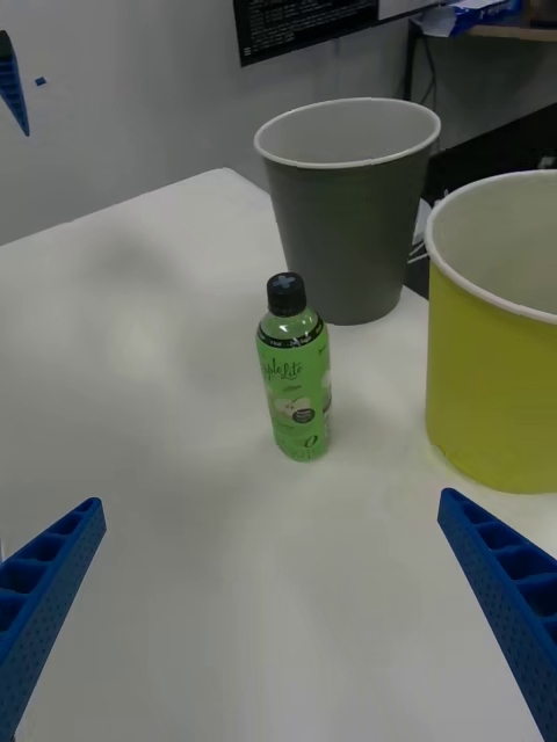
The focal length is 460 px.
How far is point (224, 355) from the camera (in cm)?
61.5
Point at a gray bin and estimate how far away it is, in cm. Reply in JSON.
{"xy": [345, 203], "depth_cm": 47.9}
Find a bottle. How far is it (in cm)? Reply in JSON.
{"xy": [294, 368], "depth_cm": 38.0}
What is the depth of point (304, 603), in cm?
38.4
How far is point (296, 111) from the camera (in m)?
0.575
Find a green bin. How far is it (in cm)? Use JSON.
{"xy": [499, 335], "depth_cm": 29.4}
